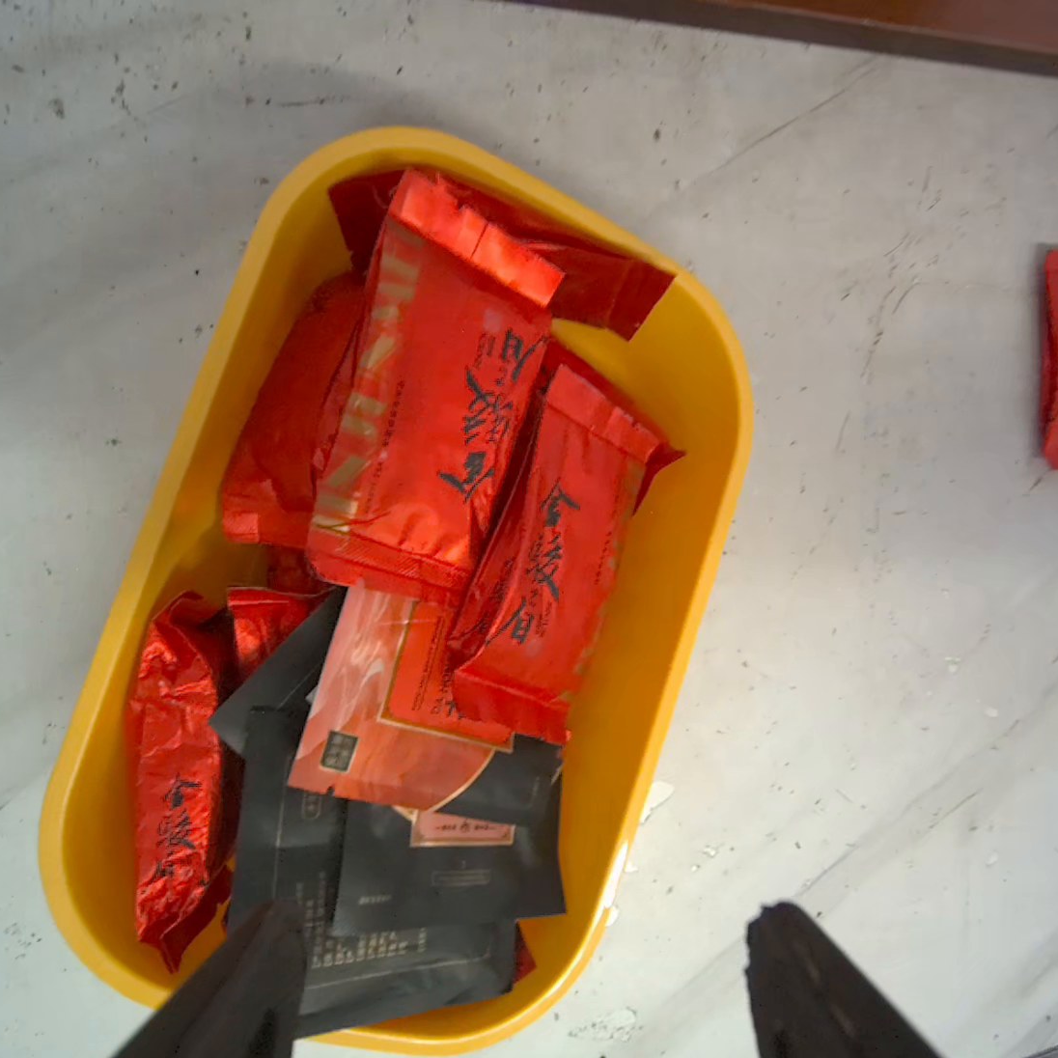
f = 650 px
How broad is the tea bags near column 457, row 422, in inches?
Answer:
approximately 2.1 in
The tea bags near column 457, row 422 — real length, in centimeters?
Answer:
approximately 10.5 cm
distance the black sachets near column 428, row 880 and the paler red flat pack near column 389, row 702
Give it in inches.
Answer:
approximately 2.1 in
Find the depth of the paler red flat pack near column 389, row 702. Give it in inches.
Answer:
approximately 7.4 in
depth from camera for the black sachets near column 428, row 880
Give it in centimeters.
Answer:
approximately 19.6 cm
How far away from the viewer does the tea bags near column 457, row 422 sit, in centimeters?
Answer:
approximately 18.7 cm
